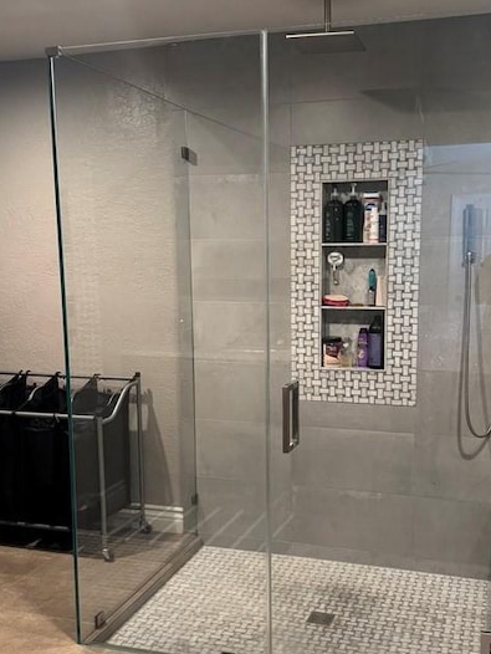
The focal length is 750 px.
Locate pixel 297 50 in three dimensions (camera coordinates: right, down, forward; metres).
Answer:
(0.18, -0.96, 2.67)

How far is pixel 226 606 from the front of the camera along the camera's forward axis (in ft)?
9.56

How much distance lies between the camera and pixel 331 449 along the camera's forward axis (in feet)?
9.26

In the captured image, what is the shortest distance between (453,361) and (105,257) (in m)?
1.38

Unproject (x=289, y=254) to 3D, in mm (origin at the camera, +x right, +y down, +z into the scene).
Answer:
(165, -271, 2824)

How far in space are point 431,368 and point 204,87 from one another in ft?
4.52

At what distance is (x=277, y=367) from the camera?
111 inches

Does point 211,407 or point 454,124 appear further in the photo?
point 211,407

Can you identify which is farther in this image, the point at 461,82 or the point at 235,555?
the point at 235,555

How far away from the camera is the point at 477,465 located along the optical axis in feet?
8.83

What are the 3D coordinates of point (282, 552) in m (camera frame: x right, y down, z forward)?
(0.15, 0.88, 2.88)

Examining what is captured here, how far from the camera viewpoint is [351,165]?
277 cm

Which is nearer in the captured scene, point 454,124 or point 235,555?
point 454,124

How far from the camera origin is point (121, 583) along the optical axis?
3057 mm

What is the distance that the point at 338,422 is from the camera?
2.81 meters

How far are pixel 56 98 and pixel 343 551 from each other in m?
1.98

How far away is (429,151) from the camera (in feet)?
8.49

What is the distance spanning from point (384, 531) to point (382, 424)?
15.8 inches

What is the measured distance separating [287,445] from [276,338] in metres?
0.40

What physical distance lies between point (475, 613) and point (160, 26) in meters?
2.69

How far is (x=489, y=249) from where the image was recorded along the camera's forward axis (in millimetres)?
2591
